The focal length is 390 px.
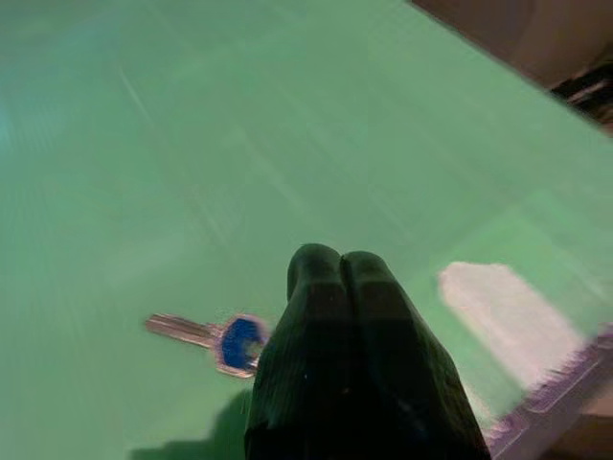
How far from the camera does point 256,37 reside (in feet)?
0.94

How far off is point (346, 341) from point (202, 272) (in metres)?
0.13

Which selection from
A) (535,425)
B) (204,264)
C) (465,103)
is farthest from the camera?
(465,103)

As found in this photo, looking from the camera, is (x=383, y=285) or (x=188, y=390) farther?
(x=188, y=390)

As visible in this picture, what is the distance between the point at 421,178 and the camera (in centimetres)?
20.8

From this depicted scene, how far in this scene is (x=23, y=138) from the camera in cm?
24.1

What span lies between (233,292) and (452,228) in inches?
4.36

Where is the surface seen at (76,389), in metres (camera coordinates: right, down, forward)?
(-0.094, 0.063, 0.155)

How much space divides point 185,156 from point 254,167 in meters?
0.04

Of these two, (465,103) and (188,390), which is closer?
(188,390)

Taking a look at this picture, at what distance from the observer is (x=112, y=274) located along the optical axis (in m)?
0.18

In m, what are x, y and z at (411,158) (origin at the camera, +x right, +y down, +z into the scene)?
(0.056, -0.041, 0.215)

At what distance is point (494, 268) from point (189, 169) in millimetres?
167

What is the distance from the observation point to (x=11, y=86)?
272mm

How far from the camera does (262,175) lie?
0.21 m

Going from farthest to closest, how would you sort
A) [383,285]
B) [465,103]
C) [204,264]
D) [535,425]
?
[465,103] > [204,264] > [535,425] > [383,285]

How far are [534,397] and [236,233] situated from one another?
146 mm

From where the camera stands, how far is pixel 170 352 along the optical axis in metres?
0.16

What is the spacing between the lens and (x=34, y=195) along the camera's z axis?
0.702 feet

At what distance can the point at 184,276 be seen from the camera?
183 mm

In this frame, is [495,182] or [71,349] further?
[495,182]

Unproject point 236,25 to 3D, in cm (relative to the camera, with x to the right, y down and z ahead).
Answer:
(-5.7, -15.9, 29.6)

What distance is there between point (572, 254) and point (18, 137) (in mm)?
319
